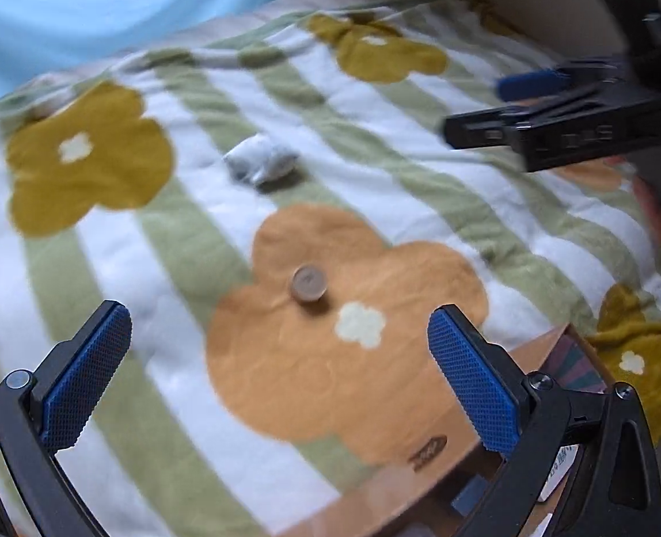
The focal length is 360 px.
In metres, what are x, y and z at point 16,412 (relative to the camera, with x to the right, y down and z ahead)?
(-0.064, 0.036, 0.049)

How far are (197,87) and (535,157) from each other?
0.498m

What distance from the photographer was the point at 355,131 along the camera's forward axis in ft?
1.572

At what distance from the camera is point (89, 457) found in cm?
22.8

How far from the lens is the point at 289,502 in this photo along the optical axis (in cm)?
25.2

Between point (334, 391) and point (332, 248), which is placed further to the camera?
point (332, 248)

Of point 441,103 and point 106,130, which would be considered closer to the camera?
point 106,130

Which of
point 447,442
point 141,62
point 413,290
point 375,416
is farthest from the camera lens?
point 141,62

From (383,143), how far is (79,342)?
1.516ft

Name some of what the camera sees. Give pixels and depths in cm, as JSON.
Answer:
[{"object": "cardboard box", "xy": [424, 491], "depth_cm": 18.6}]

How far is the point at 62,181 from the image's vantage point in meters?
0.343

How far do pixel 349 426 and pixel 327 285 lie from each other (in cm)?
14.1

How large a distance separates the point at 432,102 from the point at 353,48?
7.11 inches

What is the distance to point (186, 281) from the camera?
1.049ft

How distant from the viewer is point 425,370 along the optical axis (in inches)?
12.48

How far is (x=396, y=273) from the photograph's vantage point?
366 millimetres

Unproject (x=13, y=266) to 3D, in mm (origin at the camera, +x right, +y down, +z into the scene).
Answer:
(-335, 16, 270)

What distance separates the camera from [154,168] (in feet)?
1.251
